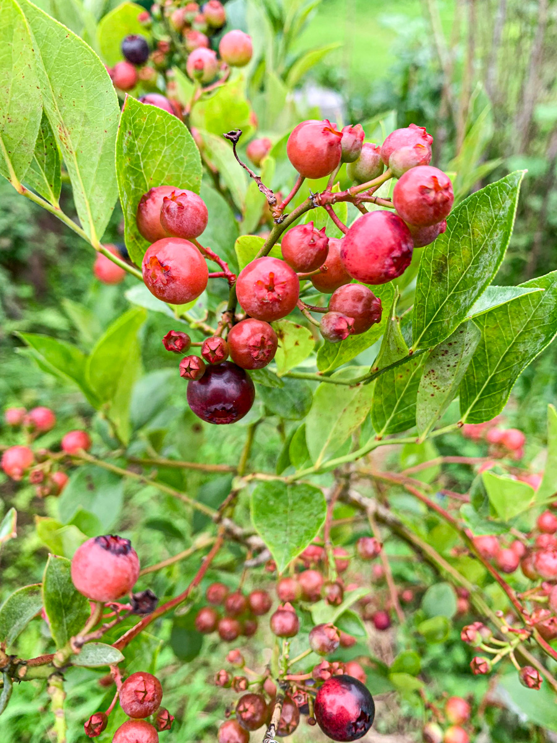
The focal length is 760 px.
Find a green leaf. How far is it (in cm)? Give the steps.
Pixel: (463, 260)
Opposite edges: (414, 349), (517, 171)
Size in pixels = sqrt((517 - 414)**2 + (349 - 171)**2) = 206 px
Real size ~ 4.1 cm
Depth = focal length * real size / size in pixels = 760 * 4.1 / 206 = 15.1 cm
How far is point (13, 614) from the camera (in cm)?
18.1
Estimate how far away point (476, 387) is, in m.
0.185
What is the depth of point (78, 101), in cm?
16.5
